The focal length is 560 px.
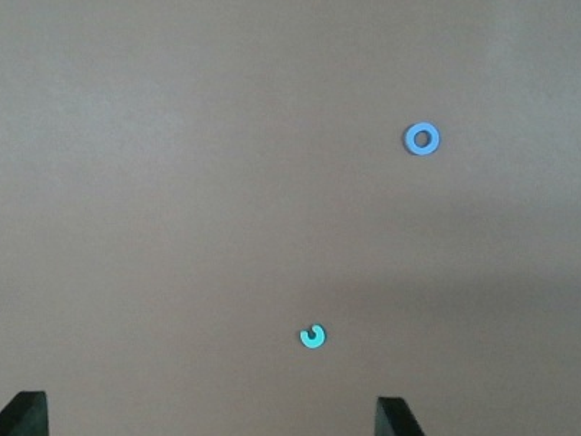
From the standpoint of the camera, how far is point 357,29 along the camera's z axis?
572mm

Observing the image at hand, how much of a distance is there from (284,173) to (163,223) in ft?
0.46

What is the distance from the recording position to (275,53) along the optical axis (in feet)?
1.88

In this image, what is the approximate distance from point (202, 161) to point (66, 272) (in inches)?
7.52

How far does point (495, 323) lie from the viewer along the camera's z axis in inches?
23.87

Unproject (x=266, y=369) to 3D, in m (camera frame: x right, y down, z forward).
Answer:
(-0.026, 0.164, 0.605)

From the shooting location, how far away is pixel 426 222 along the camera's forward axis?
59.3 centimetres

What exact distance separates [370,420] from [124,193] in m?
0.36

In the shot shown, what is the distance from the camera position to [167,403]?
606mm

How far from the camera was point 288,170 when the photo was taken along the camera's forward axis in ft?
1.92

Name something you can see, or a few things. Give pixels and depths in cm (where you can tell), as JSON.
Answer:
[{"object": "blue ring", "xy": [423, 138]}, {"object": "teal c-shaped letter", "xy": [312, 337], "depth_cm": 60.3}]

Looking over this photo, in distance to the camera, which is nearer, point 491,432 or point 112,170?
point 112,170

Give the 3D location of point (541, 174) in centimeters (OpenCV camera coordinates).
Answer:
(25.7, -4.5, 59.2)

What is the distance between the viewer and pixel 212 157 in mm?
581

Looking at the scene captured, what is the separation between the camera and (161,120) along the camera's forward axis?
1.888 ft

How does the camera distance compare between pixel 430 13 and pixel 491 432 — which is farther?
pixel 491 432

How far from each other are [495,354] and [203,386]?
31.5 cm
